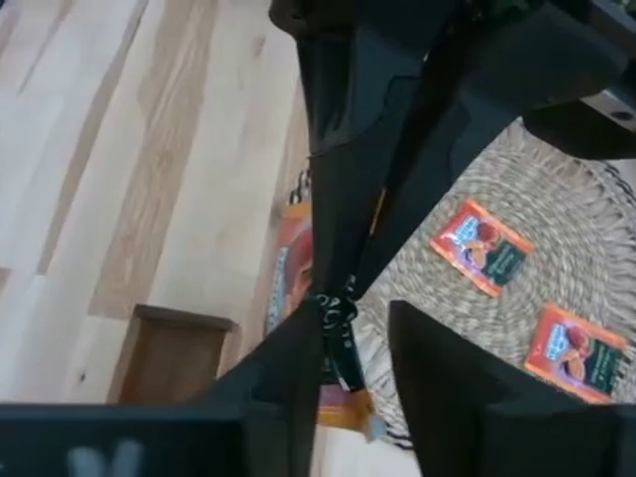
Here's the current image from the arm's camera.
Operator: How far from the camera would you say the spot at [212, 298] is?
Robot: 36.9 centimeters
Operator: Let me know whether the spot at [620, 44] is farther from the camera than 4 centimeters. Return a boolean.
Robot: true
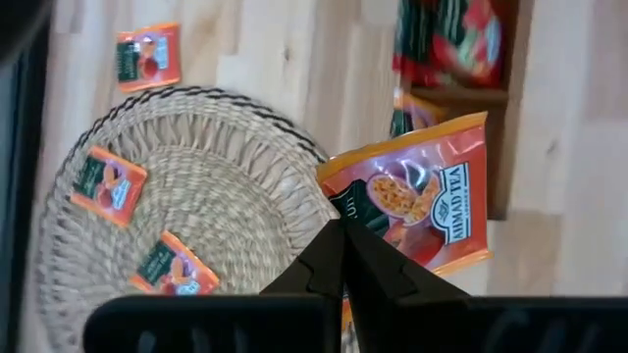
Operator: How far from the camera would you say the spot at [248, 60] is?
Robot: 30.6 centimeters
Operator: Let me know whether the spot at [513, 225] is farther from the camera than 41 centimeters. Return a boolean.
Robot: false
